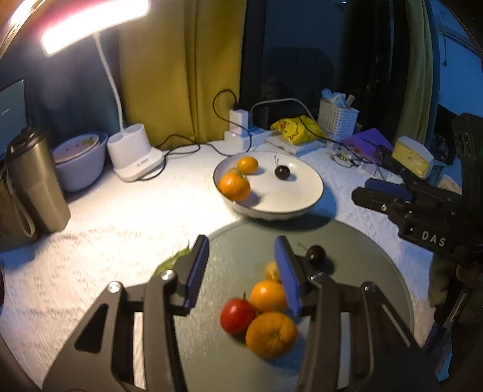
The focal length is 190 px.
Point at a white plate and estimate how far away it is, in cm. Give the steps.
Position in the image: (274, 199)
Edges: (213, 181), (323, 190)
Size in the image = √((323 - 213)² + (190 - 181)²) = 110 px
Real size ≈ 16.9 cm
Distance from the camera = focal length × real size / size in the image = 190 × 16.9 / 110 = 29.2 cm
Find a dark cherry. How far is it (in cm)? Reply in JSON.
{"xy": [282, 172], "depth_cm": 31.4}
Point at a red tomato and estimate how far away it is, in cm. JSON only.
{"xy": [237, 314], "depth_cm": 13.0}
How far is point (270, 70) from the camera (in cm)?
48.2
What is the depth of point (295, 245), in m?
0.222
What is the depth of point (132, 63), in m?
0.245
